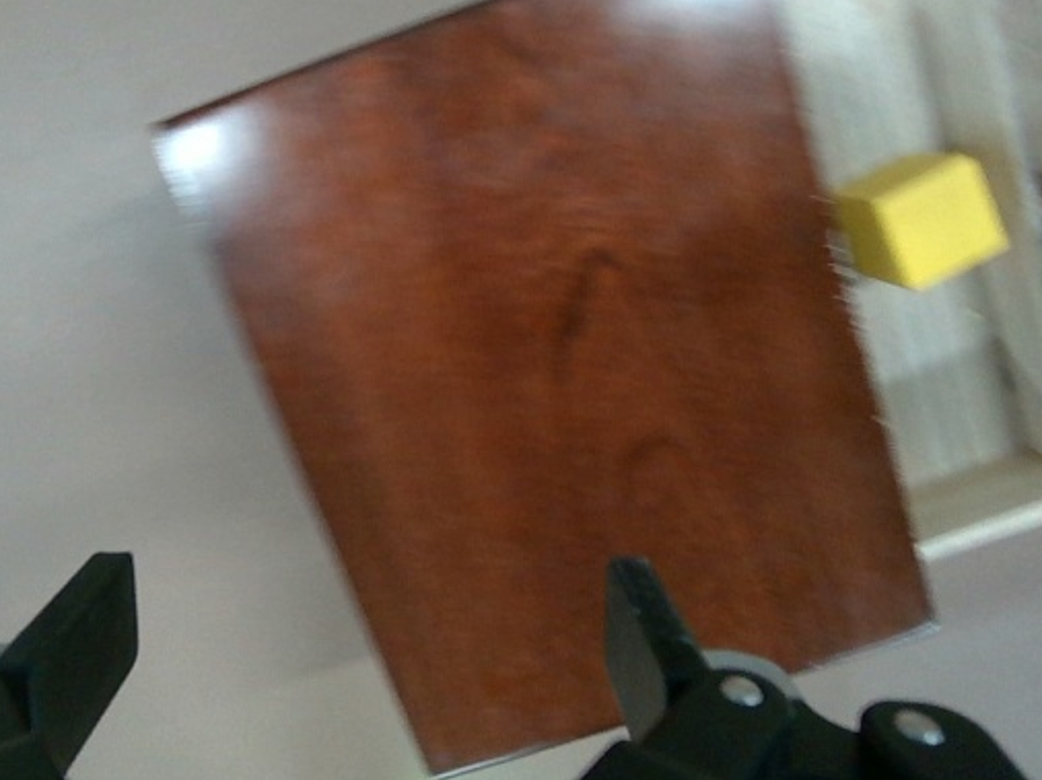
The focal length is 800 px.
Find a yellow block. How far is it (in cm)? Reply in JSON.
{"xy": [919, 221], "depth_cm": 37.8}
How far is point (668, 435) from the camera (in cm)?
35.8
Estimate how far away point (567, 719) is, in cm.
39.1
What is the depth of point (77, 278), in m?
0.568
